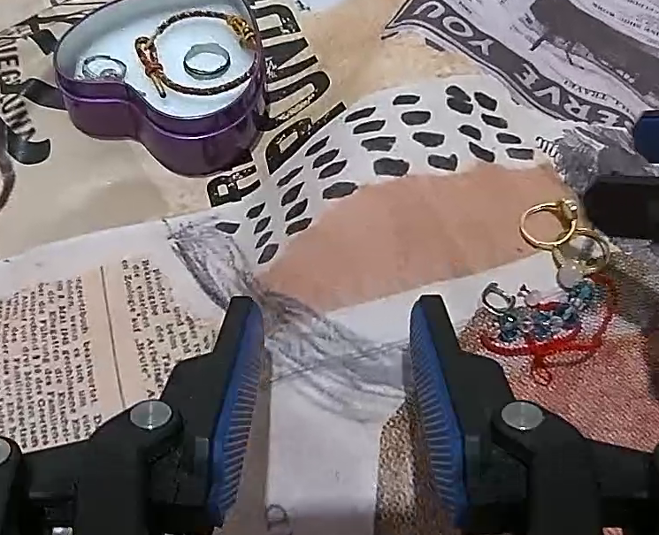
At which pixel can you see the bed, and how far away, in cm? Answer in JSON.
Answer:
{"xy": [647, 49], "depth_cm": 26.9}

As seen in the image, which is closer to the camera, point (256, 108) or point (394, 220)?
point (394, 220)

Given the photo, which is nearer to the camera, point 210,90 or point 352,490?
point 352,490

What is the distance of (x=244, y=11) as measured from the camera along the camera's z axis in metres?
0.238

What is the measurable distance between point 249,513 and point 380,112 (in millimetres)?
143

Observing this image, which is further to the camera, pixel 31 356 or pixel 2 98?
pixel 2 98

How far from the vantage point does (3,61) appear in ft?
0.771

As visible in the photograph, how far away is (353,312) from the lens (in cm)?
15.1

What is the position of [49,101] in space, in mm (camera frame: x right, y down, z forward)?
(-139, -77, 233)

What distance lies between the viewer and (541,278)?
6.21 inches

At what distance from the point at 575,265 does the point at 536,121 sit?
75 millimetres

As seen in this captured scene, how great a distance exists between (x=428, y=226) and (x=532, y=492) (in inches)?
4.32

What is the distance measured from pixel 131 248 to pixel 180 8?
4.92 inches

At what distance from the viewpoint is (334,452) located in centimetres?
12.8

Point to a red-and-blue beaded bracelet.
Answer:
(546, 328)

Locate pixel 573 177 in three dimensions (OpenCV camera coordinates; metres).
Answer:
(0.089, -0.031, 0.182)

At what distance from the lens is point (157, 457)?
3.04 inches

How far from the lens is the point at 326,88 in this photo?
23.2 centimetres

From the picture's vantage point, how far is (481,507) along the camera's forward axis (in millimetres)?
71
